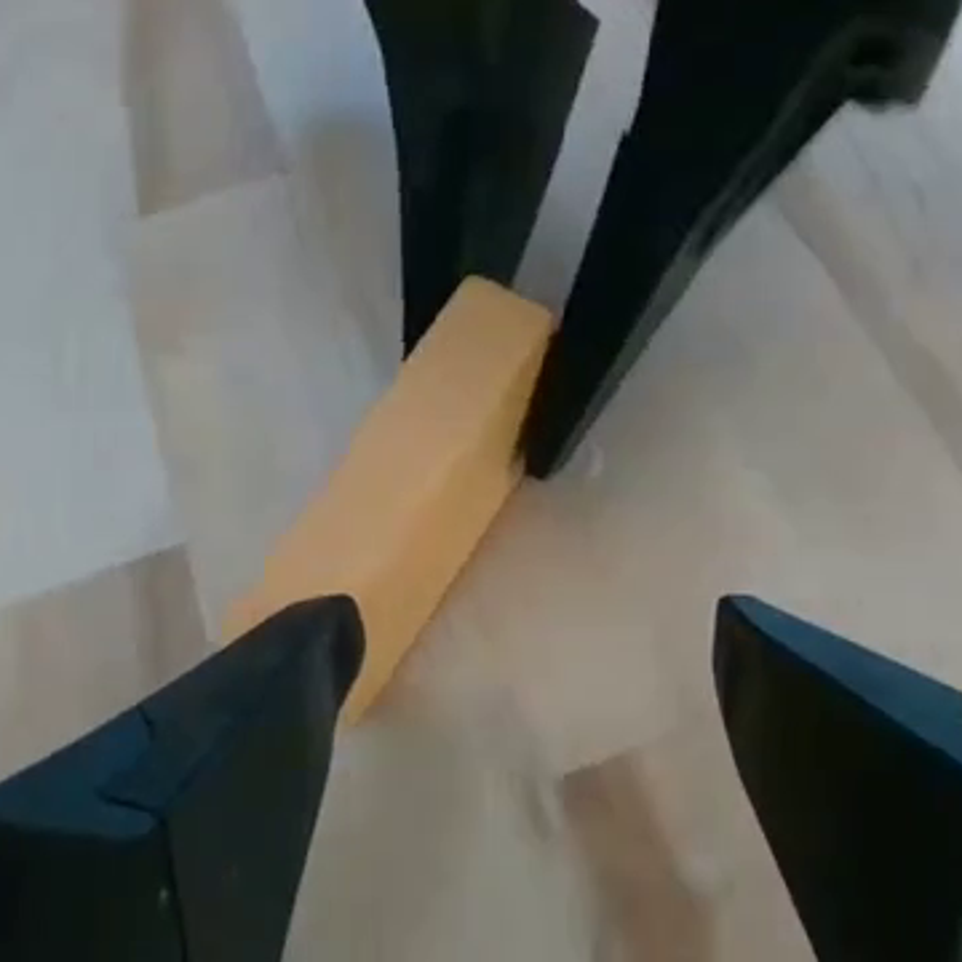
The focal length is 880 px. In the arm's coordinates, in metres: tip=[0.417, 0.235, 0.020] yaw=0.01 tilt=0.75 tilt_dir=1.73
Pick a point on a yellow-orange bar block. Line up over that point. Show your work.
Yellow-orange bar block: at (386, 535)
Where the gripper would land: (546, 666)
Gap right in the image ≈ -0.019 m
Gap up in the image ≈ 0.012 m
Image right, in the arm's axes = (cos(yaw), sin(yaw)) = (cos(0.01), sin(0.01)) = (1.000, 0.010)
Image up, in the arm's axes = (-sin(yaw), cos(yaw)) = (-0.010, 1.000)
Move = gap right × image right + gap up × image up = -0.019 × (1.000, 0.010) + 0.012 × (-0.010, 1.000) = (-0.019, 0.012) m
Goal = tip + move = (0.417, 0.235) + (-0.019, 0.012) = (0.398, 0.247) m
Length of the move = √((-0.019)² + 0.012²) = 0.022 m
Already lined up (within 0.02 m)? 0.022 ≥ 0.02, so no
